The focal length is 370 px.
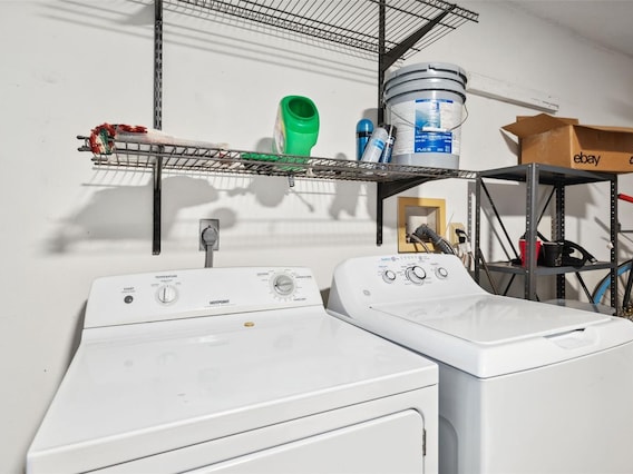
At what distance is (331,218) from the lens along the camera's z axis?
152 cm

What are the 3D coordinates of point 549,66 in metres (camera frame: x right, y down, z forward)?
(1.44, -1.05, 2.26)

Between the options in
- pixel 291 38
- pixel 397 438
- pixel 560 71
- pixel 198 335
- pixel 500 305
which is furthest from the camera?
pixel 560 71

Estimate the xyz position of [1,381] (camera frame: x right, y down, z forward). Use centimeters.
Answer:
(-87, 40, 103)

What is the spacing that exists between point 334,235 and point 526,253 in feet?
2.63

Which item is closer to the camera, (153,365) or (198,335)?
(153,365)

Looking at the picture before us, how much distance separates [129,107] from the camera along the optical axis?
119 cm

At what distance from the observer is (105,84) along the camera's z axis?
1.16 meters

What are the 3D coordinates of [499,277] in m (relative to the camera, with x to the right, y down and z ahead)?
(0.99, 0.22, 1.99)

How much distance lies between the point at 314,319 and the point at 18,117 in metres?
1.03

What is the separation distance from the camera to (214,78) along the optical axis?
1308 mm

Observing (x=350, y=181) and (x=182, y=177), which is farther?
(x=350, y=181)

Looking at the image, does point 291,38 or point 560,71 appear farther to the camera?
point 560,71

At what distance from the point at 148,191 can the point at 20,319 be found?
19.9 inches

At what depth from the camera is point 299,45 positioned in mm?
1464

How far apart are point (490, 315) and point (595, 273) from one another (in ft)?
6.49

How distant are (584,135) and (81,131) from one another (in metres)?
2.07

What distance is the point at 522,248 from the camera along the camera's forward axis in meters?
1.69

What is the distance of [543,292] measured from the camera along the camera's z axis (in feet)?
7.10

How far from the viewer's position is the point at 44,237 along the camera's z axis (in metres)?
1.08

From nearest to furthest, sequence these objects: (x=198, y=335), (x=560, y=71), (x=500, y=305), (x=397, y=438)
1. (x=397, y=438)
2. (x=198, y=335)
3. (x=500, y=305)
4. (x=560, y=71)

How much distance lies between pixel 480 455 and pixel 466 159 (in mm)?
1519

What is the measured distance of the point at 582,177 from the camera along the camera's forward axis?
1918 mm
